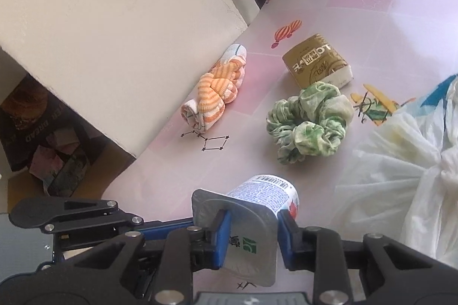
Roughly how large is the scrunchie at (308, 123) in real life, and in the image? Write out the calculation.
Actual span ≈ 7.8 cm
Opposite edges: (274, 138), (352, 107)
Span in the image = sqrt((352 - 274)^2 + (138 - 107)^2) = 84 px
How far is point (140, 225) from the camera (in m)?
0.178
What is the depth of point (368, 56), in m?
0.285
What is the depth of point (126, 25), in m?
0.315
